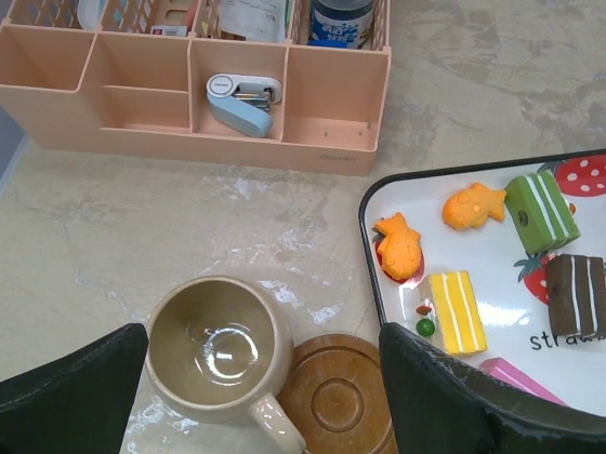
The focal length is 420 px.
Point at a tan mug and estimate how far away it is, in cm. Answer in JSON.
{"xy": [218, 363], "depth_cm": 33.8}
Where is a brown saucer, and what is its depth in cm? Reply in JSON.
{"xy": [333, 398], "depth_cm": 32.8}
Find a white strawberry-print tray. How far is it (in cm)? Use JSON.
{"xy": [580, 369], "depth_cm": 33.5}
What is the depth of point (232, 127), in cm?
38.0
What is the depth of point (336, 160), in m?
0.378
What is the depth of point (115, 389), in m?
0.120
